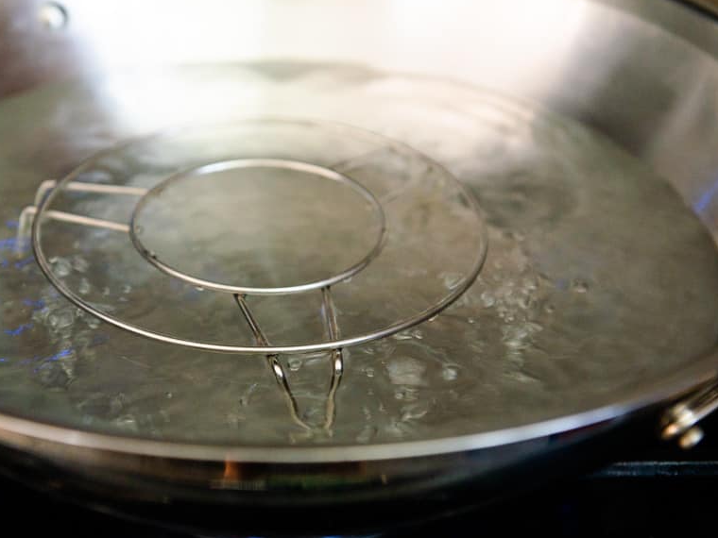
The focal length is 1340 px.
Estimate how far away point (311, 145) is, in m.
0.491
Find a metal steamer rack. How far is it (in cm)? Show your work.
Position in the image: (264, 210)
Opposite edges: (22, 210), (487, 244)
Size in pixels = √((487 − 22)² + (244 − 210)²) = 466 px
Physical size ≈ 16.0 cm
Depth = focal length × physical size ÷ size in pixels = 1340 × 16.0 ÷ 466 = 46.0 cm
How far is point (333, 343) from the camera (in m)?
0.387
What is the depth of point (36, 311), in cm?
41.0
